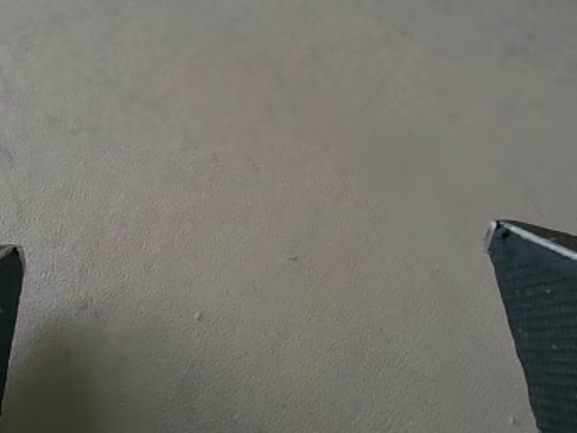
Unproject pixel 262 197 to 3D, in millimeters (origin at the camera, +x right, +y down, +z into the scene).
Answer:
(-5, -4, 131)

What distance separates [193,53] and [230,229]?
0.175 feet

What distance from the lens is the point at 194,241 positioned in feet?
0.396

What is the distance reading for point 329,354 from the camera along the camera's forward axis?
0.365ft

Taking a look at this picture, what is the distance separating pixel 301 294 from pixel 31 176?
0.055 m

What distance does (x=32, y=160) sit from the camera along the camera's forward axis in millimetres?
124

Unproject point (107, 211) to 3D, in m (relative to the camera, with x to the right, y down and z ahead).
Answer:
(-0.034, -0.001, 0.121)

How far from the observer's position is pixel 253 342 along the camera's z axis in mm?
110

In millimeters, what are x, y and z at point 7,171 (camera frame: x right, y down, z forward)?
(-53, -9, 121)

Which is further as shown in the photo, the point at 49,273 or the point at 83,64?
the point at 83,64

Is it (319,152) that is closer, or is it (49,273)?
(49,273)

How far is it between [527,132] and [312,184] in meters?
0.057

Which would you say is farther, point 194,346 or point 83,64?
point 83,64

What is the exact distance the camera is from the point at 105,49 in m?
0.150

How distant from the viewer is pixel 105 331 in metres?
0.106

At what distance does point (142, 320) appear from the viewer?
109mm

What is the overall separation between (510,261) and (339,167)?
0.049 m

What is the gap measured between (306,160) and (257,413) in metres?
0.057

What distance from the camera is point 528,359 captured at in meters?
0.095

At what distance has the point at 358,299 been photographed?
119 millimetres
